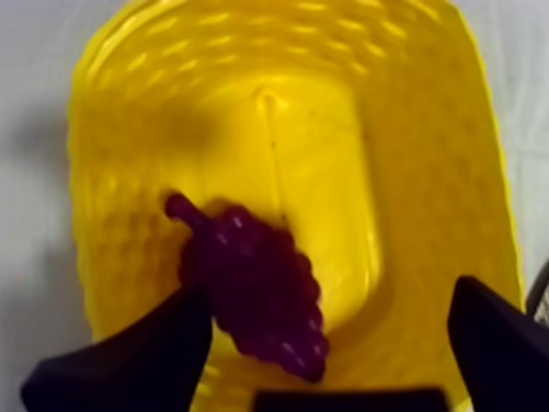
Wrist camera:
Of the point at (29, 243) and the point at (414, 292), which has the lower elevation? the point at (29, 243)
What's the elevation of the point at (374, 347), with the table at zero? 17 mm
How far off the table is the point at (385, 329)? 15 mm
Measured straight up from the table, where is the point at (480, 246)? 90 mm
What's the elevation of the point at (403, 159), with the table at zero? 32 mm
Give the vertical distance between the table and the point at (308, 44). 36 mm
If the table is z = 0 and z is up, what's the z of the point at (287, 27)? 53 mm
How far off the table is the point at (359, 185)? 0 mm
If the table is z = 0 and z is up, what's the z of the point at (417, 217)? 38 mm
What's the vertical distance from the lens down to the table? 281 mm
